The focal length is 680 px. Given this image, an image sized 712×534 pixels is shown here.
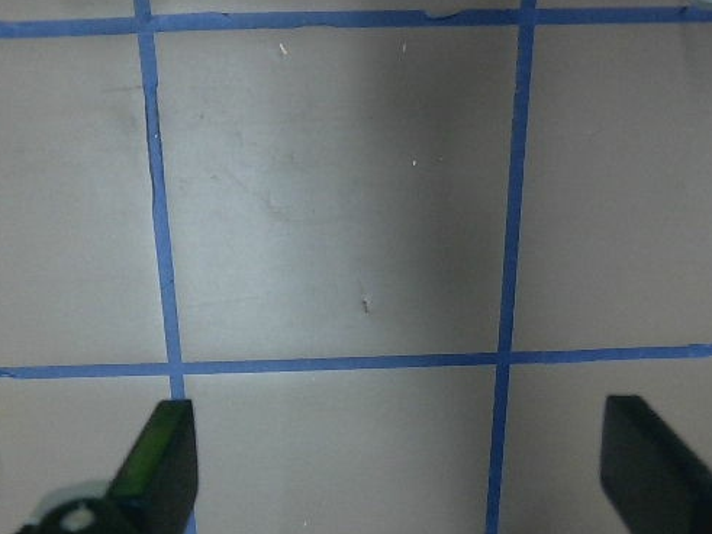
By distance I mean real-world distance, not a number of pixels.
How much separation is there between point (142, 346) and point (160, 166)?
13.0 centimetres

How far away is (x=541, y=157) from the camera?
0.448m

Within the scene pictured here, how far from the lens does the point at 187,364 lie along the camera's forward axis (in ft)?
1.593

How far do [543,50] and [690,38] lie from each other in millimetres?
95

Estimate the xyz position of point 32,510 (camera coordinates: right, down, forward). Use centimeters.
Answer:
(-24.7, 18.5, 52.0)

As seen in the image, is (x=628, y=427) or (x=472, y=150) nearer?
(x=628, y=427)

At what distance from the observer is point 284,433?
0.508m

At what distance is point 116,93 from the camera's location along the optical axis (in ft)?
1.380

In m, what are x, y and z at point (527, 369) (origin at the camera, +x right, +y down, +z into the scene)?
(0.125, 0.075, 0.500)

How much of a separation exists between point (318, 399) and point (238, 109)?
0.215m

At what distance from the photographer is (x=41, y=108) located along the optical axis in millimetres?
421

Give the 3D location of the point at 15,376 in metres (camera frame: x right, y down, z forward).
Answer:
(-0.242, 0.078, 0.482)

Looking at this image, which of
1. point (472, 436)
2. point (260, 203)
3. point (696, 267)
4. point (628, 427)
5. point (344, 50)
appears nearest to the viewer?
point (628, 427)

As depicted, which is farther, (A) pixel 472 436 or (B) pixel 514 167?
(A) pixel 472 436

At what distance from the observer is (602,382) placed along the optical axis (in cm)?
50.7

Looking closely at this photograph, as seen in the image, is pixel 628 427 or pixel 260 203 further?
pixel 260 203

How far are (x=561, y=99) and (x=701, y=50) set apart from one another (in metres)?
0.093

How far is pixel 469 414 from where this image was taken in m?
0.510

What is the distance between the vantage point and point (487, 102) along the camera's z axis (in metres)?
0.434

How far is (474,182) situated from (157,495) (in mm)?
365

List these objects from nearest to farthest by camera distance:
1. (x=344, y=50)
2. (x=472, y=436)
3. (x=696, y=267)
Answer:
(x=344, y=50), (x=696, y=267), (x=472, y=436)

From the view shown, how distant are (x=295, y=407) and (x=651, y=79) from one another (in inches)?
13.04

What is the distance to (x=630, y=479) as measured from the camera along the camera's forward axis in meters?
0.132
